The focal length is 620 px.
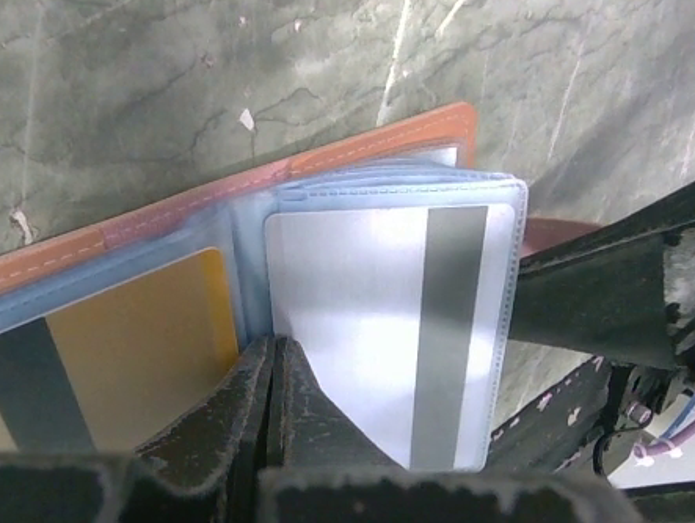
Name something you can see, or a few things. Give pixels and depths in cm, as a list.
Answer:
- gold-yellow card (102,354): 11.6 cm

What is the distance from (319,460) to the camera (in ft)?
0.259

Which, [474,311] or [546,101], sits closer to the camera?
[474,311]

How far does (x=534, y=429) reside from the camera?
287 mm

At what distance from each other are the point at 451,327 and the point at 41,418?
91mm

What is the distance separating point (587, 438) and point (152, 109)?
30.4cm

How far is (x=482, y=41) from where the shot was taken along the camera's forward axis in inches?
6.30

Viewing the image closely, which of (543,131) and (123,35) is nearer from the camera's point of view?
(123,35)

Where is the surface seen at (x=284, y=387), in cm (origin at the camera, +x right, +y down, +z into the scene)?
(-1.1, 2.2, 10.8)

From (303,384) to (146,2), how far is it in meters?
0.071

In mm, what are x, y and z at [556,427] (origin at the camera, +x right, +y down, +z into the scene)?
(101, 81, 303)

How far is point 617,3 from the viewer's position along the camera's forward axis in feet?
0.625

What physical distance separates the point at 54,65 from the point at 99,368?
5.6 cm

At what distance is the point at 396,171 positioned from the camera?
139mm

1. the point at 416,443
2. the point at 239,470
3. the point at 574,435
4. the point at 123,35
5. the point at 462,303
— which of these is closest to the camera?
the point at 239,470

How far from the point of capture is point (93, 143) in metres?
0.106

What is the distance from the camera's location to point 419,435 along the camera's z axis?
166 millimetres

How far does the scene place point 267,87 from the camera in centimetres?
12.5
